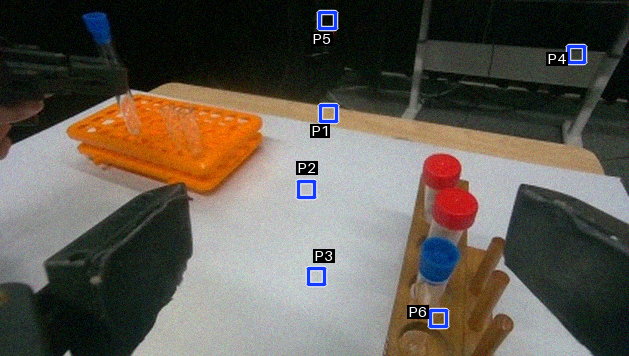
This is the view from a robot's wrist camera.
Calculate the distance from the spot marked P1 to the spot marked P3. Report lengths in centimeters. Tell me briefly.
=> About 34.7 centimetres.
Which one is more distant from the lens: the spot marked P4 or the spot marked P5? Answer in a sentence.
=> The spot marked P5 is further away.
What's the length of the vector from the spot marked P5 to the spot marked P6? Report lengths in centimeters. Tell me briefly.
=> Around 212.0 centimetres.
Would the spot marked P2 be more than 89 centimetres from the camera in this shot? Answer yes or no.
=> No.
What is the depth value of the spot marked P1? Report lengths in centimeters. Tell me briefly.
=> Looks like 56.6 centimetres.
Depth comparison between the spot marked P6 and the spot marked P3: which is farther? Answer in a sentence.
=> I'd go with the spot marked P3.
